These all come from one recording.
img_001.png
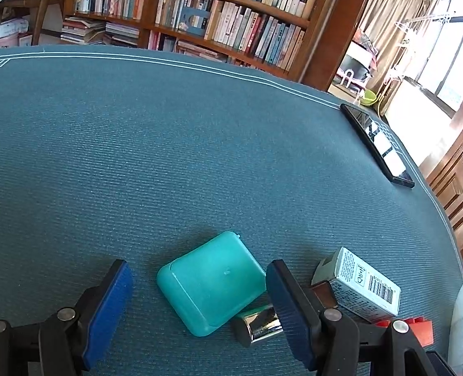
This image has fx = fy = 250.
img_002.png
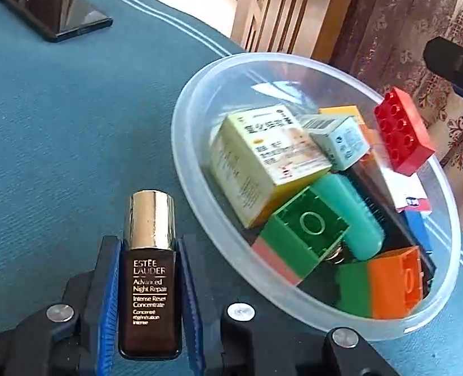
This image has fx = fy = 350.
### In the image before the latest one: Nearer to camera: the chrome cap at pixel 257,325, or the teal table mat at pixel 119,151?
The chrome cap.

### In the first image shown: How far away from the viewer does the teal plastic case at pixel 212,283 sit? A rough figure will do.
11 centimeters.

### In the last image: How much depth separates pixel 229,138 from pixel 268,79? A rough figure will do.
8 centimeters.

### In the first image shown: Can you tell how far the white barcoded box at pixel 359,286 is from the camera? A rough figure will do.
13 centimeters.

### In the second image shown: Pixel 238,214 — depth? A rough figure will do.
20 centimeters.

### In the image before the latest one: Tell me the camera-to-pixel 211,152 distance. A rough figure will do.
19 centimeters.

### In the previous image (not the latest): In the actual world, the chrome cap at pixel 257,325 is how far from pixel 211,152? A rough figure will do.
13 centimeters.

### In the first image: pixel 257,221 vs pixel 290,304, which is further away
Pixel 257,221.

